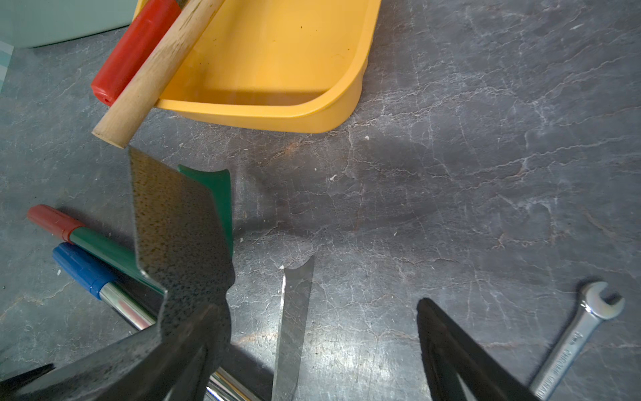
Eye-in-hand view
- How far from the camera would you say point column 246, row 285 is? Tell me briefly.
- 8.9 in, roughly.
- For this image, is the camera closer to point column 562, row 166 or not, when compared with point column 239, row 267?
- Yes.
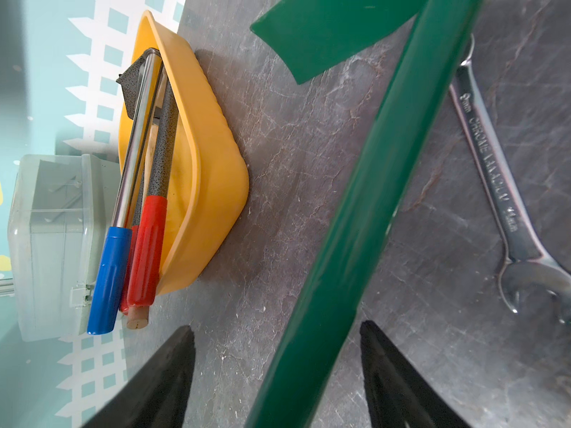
- How far from the camera would you say point column 105, row 388 is? Tell me briefly.
- 26.5 in, roughly.
- For this image, is the camera closer to point column 30, row 373 or not, when compared with point column 341, row 368?
- No.
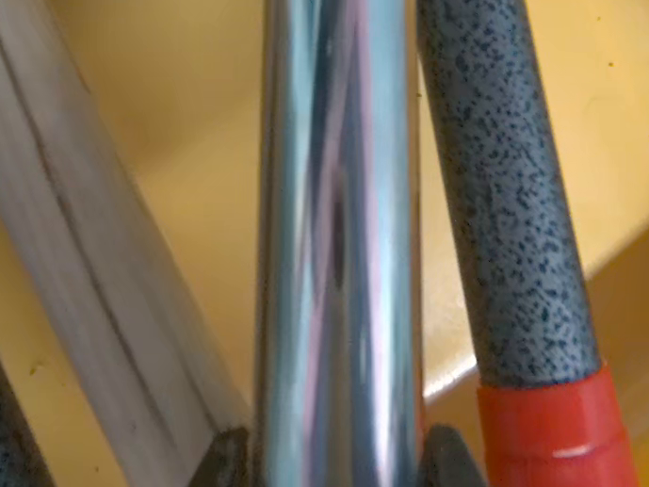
- How far from the camera would you say point column 399, row 431 is? Tell me briefly.
- 3.2 in, roughly.
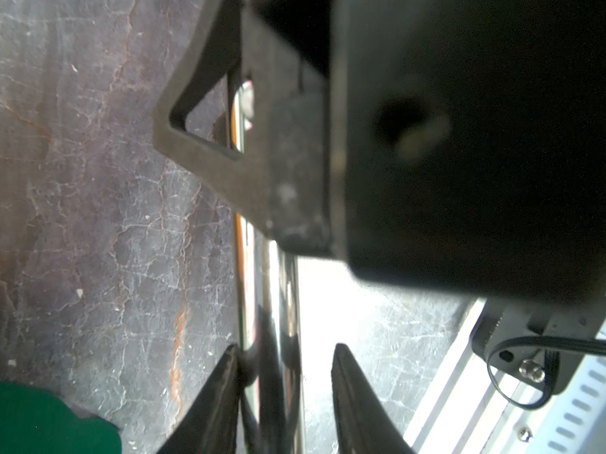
- How far from the camera would you say point column 18, row 16 is? Tell me briefly.
- 4.4 in, roughly.
